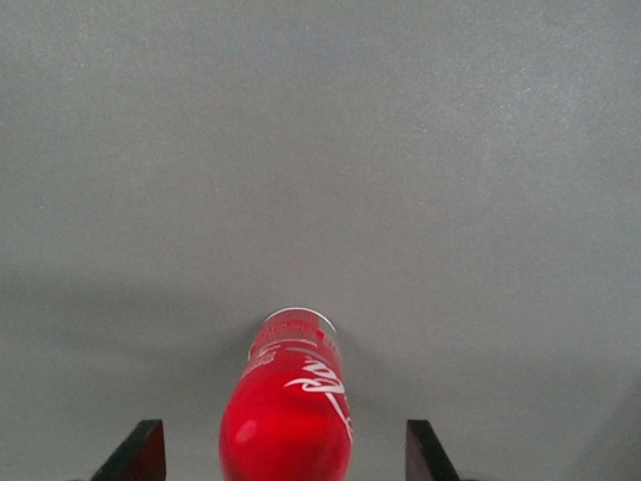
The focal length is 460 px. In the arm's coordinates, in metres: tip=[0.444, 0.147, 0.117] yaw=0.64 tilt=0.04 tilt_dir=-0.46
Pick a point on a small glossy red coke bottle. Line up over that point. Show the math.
Small glossy red coke bottle: at (287, 423)
Going straight down, the gripper lands at: (280, 432)
Gap right in the image: about 0.002 m
Gap up in the image: about 0.001 m
Image right, in the arm's axes = (cos(yaw), sin(yaw)) = (cos(0.64), sin(0.64)) = (0.802, 0.597)
Image up, in the arm's axes = (-sin(yaw), cos(yaw)) = (-0.597, 0.802)
Move = gap right * image right + gap up * image up = 0.002 * (0.802, 0.597) + 0.001 * (-0.597, 0.802) = (0.001, 0.002) m
Goal = tip + move = (0.444, 0.147) + (0.001, 0.002) = (0.445, 0.149) m
Length of the move = sqrt(0.001^2 + 0.002^2) = 0.002 m
Lined up before the move (within 0.02 m)? 0.002 < 0.02, so yes
